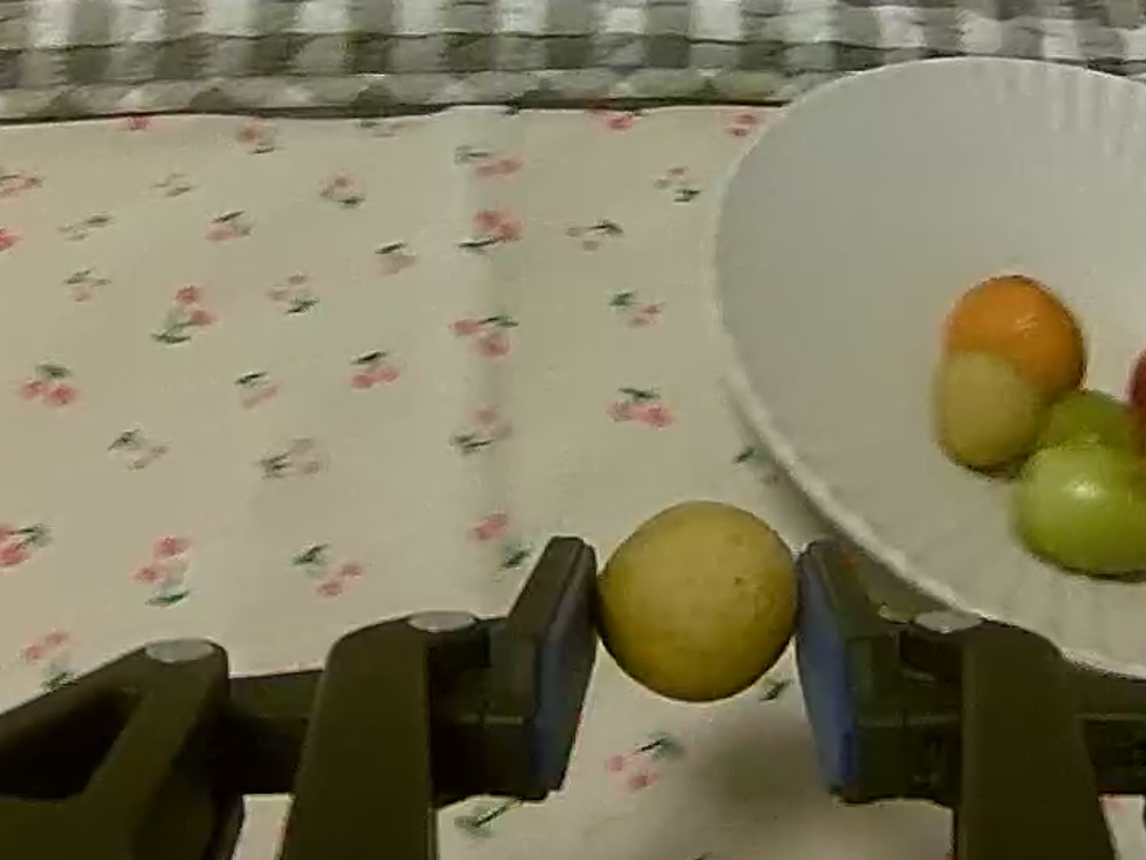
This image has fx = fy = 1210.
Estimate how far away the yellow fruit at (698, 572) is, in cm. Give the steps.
Real span ~ 2.5 cm
Edge pixels: (698, 501), (698, 704)
Apparent span = 704 - 501 = 203 px
Depth = focal length * real span / apparent span = 1210 * 2.5 / 203 = 14.9 cm
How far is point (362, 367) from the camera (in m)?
0.293
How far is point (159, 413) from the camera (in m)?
0.276
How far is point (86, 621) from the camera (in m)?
0.231
